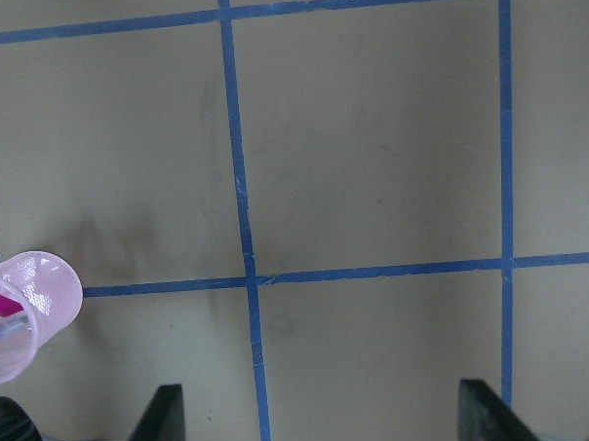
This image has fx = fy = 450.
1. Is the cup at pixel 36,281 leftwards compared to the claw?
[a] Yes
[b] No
[a] Yes
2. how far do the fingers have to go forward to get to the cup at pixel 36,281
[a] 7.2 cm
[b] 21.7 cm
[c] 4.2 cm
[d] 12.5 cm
[b] 21.7 cm
